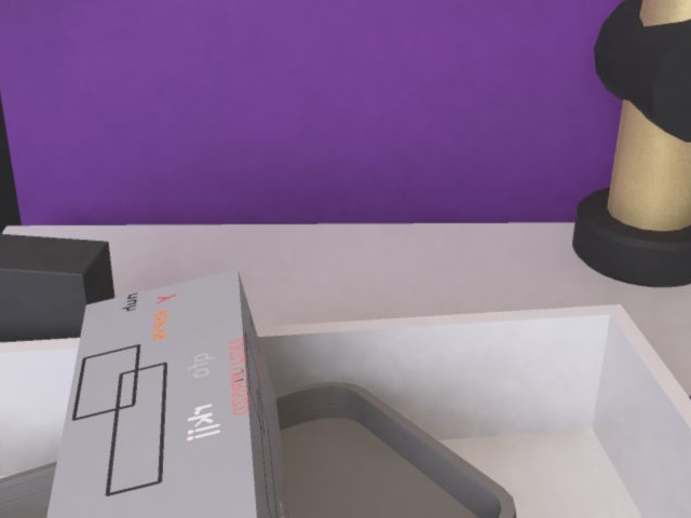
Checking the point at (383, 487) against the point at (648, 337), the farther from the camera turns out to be the point at (648, 337).
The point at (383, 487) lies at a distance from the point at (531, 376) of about 13.7 cm.
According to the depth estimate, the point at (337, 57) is 76.7 cm from the camera.
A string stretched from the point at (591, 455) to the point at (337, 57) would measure 39.0 cm.
